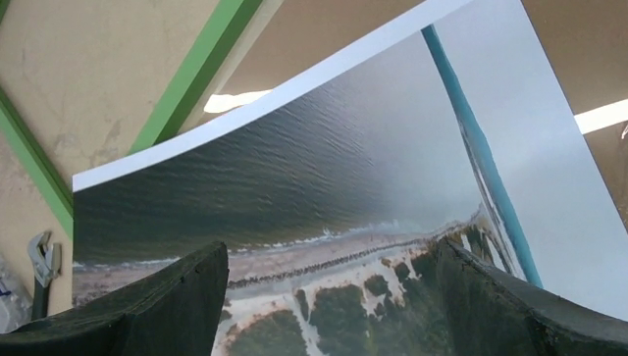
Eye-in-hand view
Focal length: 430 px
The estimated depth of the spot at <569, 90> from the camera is 24.9 cm.
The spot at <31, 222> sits 53.5 cm from the camera.
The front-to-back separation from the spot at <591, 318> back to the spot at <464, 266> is 3.6 cm.
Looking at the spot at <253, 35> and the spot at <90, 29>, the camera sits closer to the spot at <253, 35>.
